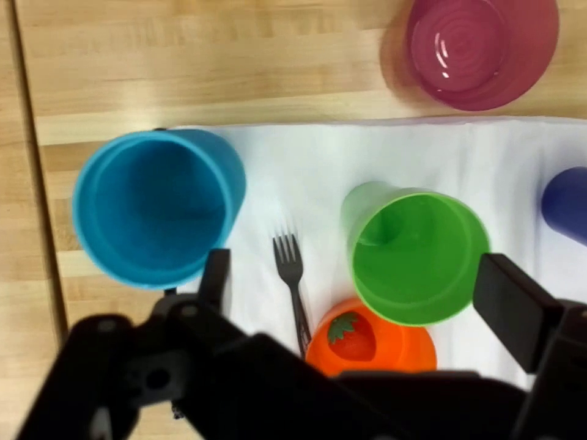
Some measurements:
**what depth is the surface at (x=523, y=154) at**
42.5 cm

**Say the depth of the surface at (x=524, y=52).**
39.3 cm

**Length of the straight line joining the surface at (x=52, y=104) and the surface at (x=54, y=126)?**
2.1 cm

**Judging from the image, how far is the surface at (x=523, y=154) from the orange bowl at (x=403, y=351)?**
21.9 cm

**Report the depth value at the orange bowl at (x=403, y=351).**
44.8 cm

